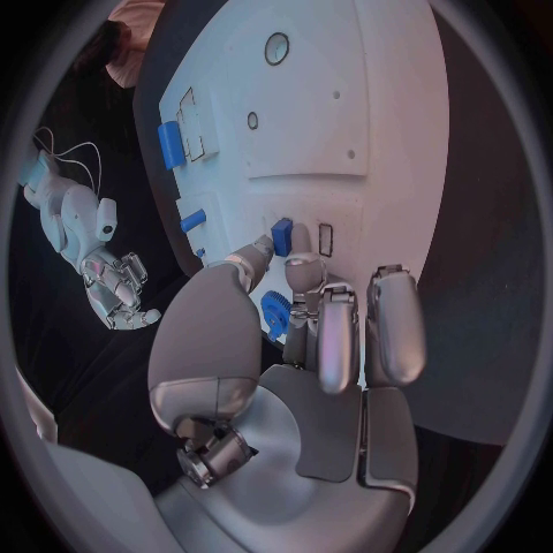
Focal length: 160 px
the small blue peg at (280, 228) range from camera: 13 centimetres
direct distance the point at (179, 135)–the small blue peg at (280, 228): 19 centimetres
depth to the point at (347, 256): 13 centimetres
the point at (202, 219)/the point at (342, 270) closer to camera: the point at (342, 270)
